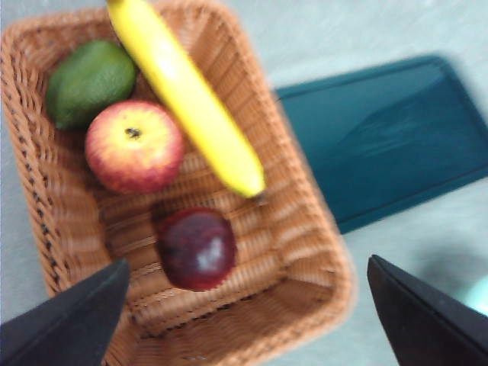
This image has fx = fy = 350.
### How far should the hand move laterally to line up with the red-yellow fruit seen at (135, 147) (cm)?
left: 8.0

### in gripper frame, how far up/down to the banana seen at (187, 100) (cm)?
up: 3.6

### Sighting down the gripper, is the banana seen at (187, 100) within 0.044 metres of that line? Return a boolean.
False

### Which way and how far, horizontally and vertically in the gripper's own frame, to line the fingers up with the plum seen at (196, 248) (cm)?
left: 3.7 / down: 5.2

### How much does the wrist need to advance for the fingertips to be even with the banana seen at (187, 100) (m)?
0.184

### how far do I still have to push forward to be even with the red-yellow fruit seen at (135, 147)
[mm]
128

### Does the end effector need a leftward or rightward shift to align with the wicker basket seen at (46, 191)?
left

